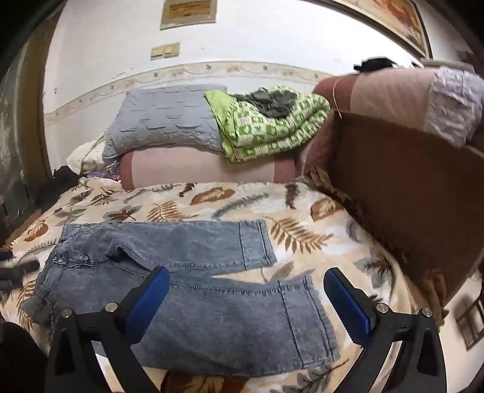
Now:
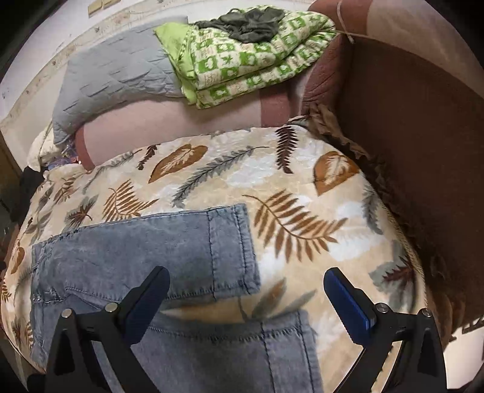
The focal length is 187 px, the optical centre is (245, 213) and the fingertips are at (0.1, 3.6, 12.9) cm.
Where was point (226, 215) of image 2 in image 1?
[253, 224]
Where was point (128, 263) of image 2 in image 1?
[174, 247]
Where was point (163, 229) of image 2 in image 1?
[206, 229]
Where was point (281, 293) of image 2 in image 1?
[291, 269]
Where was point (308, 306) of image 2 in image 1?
[311, 275]
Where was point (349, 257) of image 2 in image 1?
[336, 254]
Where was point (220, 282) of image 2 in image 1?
[249, 258]
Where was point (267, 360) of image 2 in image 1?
[284, 306]
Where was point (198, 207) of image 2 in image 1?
[231, 220]
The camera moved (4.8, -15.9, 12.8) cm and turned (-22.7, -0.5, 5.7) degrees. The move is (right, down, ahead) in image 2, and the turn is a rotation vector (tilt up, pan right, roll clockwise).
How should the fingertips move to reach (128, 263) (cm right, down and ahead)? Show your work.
Same point in image 1: (174, 247)
Lens distortion: too large to triangulate
Estimated depth ≈ 26.9 cm
Right of the camera ≈ -20.4 cm
Down from the camera ≈ 8.7 cm
Offset = (right, down, depth) − fingertips = (-20.4, 8.7, 26.9) − (0.1, 3.6, 12.9) = (-20.5, 5.1, 14.0) cm
Between the fingers? no
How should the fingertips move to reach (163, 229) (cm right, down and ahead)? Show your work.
Same point in image 1: (206, 229)
Lens distortion: small
Without the rotation = (206, 229) rotated by (22.7, 0.5, -5.7) degrees = (204, 157)
Shift in y = 157 − 229 = -72 px
Pixels from centre = 157 − 213 = -56 px
Depth = (focal length × move down − pixels from centre × move ahead) ÷ shift = (187 × (-15.9) − (-56) × 12.8) ÷ (-72) = (-2973.3 − (-716.8)) ÷ (-72) = -2256.5 ÷ (-72) = 31.3 cm
Right of the camera ≈ -14.7 cm
Down from the camera ≈ 2.9 cm
Offset = (right, down, depth) − fingertips = (-14.7, 2.9, 31.3) − (0.1, 3.6, 12.9) = (-14.8, -0.7, 18.4) cm
Between the fingers? no
